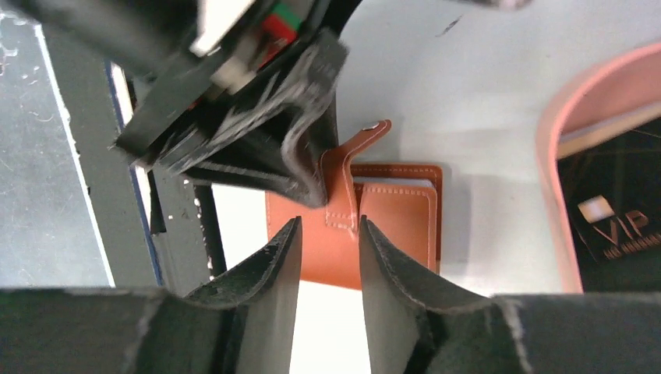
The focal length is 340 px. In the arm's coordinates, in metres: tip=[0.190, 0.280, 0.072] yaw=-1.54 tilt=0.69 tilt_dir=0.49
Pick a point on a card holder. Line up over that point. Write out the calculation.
Card holder: at (397, 202)
Where the gripper would land: (351, 201)
Gap right in the image ~ 0.024 m
Gap up in the image ~ 0.002 m
Image right, in the arm's axes = (cos(yaw), sin(yaw)) = (cos(-1.54), sin(-1.54)) = (0.031, -1.000)
Image up, in the arm's axes = (-sin(yaw), cos(yaw)) = (1.000, 0.031)
Move = gap right * image right + gap up * image up = 0.024 * (0.031, -1.000) + 0.002 * (1.000, 0.031) = (0.003, -0.024) m
New position = tip + move = (0.190, 0.280) + (0.003, -0.024) = (0.193, 0.256) m
Length of the move = sqrt(0.003**2 + (-0.024)**2) = 0.024 m
Lined up to begin with (within 0.02 m)? 0.024 >= 0.02, so no
